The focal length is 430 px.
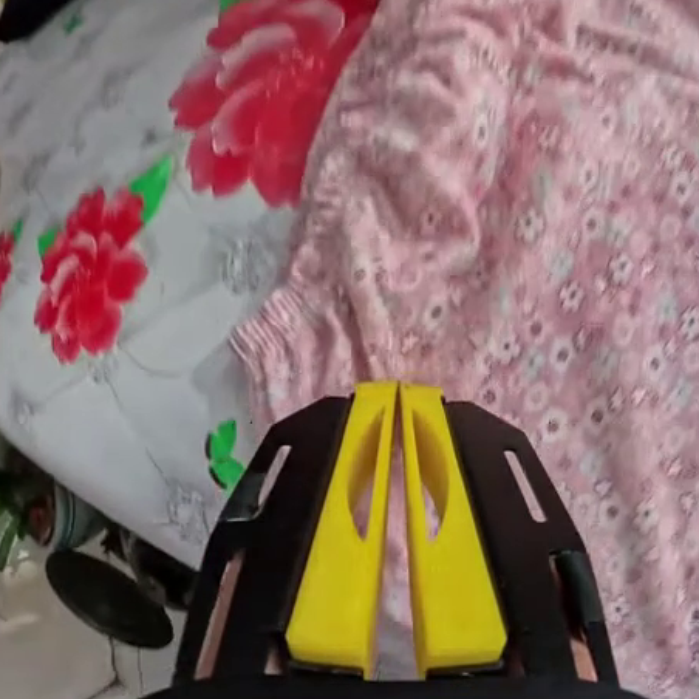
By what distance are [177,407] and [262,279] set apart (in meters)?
0.095

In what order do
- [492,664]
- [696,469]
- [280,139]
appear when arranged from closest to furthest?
[492,664] < [696,469] < [280,139]

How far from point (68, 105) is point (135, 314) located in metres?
0.282

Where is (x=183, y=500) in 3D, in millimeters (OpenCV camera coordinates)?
(-106, 91, 253)

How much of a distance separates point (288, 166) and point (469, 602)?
25.2 centimetres

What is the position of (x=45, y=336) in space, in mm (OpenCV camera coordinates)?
(-259, -16, 323)

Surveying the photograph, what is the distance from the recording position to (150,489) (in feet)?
0.870

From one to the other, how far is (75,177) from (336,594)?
419mm

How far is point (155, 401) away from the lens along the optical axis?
26.8 cm

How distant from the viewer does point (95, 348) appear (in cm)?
29.7

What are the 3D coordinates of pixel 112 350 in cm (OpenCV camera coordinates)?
(-17.0, -0.2, 28.9)

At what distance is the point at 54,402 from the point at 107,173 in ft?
0.619

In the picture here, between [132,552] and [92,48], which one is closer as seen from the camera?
[92,48]

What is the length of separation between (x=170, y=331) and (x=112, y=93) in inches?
10.12

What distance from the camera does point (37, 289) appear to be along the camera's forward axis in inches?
13.31

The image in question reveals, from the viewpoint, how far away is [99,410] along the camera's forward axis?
0.288 m

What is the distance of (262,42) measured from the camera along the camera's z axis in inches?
10.85

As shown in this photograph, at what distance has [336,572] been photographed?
69mm

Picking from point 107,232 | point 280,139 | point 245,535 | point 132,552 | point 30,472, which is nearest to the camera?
point 245,535

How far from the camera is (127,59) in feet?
1.103

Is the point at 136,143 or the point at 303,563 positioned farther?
the point at 136,143

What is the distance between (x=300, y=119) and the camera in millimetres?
254

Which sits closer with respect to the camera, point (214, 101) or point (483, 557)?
point (483, 557)
